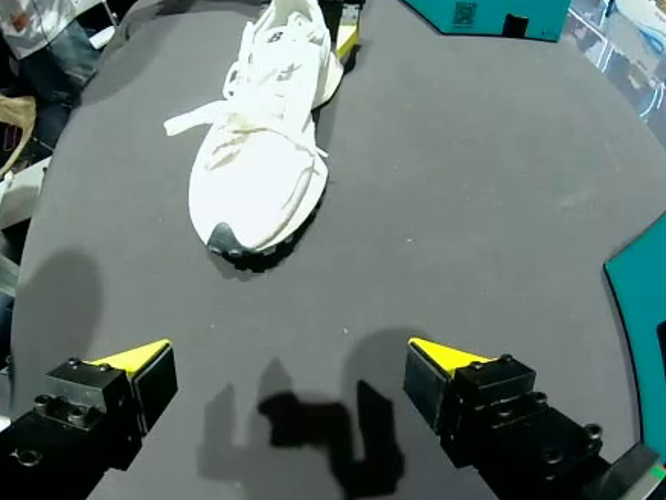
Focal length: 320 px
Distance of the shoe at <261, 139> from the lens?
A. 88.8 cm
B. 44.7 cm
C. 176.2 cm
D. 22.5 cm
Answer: D. 22.5 cm
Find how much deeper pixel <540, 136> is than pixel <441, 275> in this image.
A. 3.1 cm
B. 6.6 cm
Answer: B. 6.6 cm
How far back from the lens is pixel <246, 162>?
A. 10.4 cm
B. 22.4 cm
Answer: B. 22.4 cm
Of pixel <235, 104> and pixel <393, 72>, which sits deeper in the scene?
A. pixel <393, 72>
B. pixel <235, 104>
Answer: A. pixel <393, 72>
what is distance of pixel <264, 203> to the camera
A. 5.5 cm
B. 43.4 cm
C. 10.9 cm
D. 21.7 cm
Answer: D. 21.7 cm
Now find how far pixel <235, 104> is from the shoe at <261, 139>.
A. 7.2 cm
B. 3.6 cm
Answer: B. 3.6 cm
